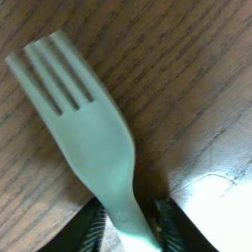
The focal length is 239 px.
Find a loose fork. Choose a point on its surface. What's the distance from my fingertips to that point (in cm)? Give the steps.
Where the fingertips would meet: pixel (130, 216), depth ≈ 9.5 cm
Loose fork: pixel (84, 137), depth ≈ 8.2 cm
Ahead = object depth − fingertip depth = 8.2 − 9.5 = -1.3 cm
Right of the fingertips ≈ -1.6 cm
Down from the fingertips ≈ -3.2 cm
Total distance = √(ahead² + right² + down²) = √((-1.3)² + (-1.6)² + (-3.2)²) = 3.8 cm
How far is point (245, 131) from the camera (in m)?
0.083
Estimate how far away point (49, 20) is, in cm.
7.7
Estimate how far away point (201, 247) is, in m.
0.061
